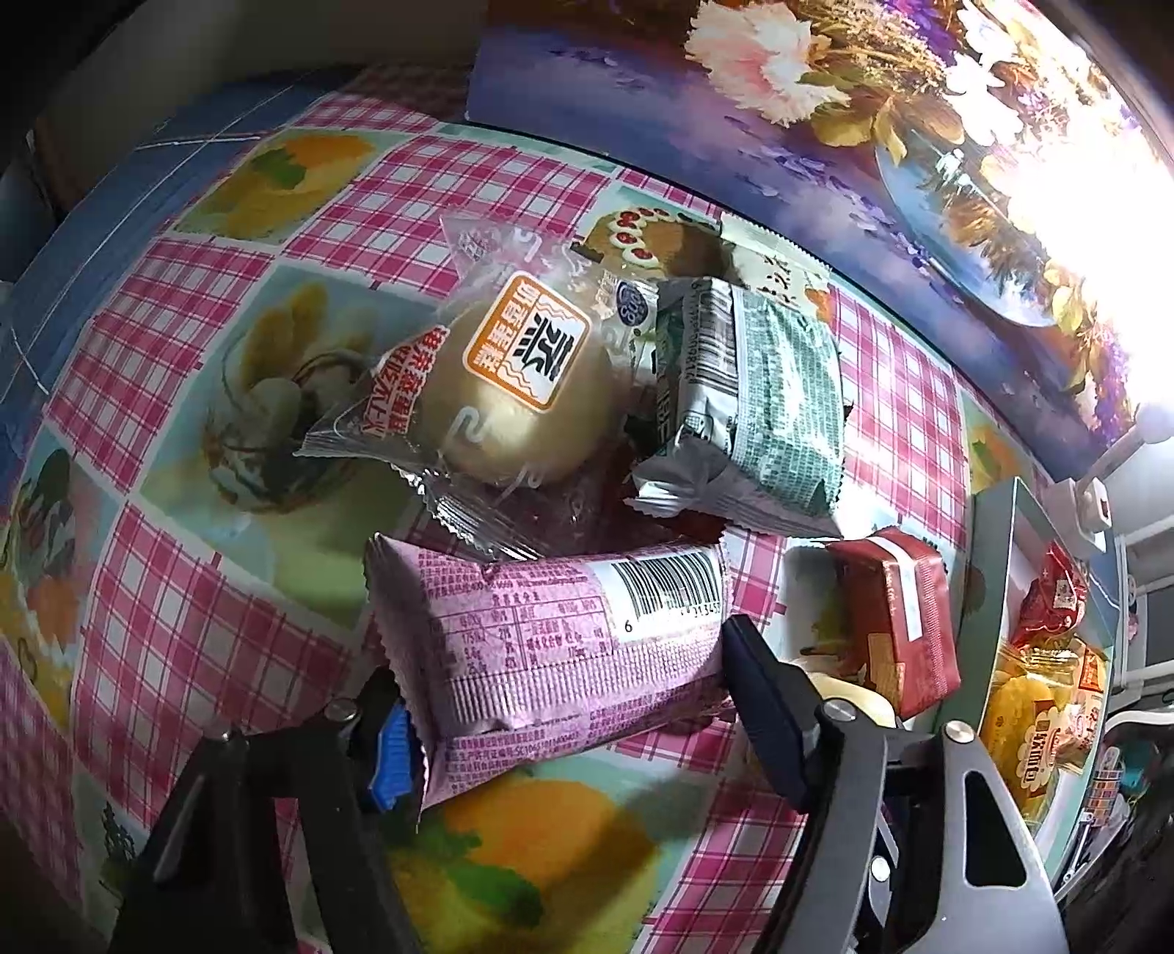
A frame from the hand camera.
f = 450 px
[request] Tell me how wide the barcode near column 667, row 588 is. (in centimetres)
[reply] 1.3 cm
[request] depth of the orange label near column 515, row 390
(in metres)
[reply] 0.109 m
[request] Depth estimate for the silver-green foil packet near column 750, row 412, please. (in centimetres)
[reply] 10.5 cm
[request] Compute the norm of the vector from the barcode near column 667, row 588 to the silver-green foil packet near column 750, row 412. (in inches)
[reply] 1.9 in
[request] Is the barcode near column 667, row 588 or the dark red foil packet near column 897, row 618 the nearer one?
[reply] the barcode
